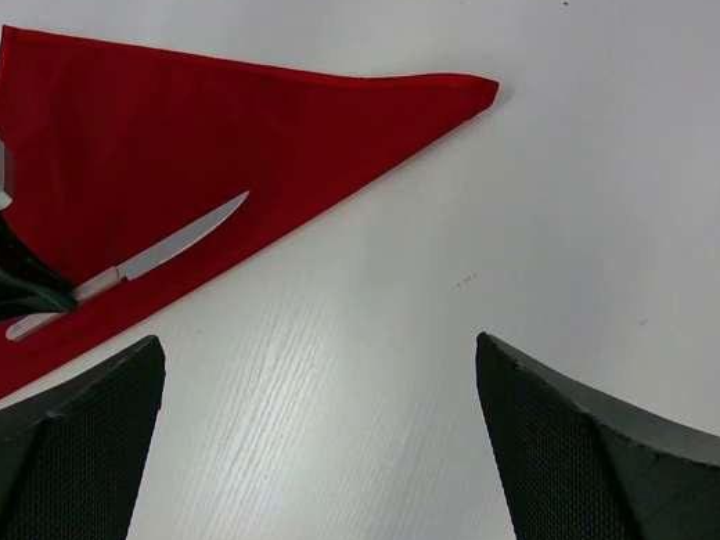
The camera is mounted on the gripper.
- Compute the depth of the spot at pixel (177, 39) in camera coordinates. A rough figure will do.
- 18 in
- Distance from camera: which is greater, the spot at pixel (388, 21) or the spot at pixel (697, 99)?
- the spot at pixel (388, 21)
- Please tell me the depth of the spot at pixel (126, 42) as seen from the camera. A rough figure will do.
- 18 in
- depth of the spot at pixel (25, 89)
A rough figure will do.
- 19 in
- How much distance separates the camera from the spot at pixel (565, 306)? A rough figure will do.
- 14 in
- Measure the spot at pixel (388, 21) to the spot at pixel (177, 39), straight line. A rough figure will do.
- 7 in
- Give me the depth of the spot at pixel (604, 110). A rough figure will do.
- 14 in
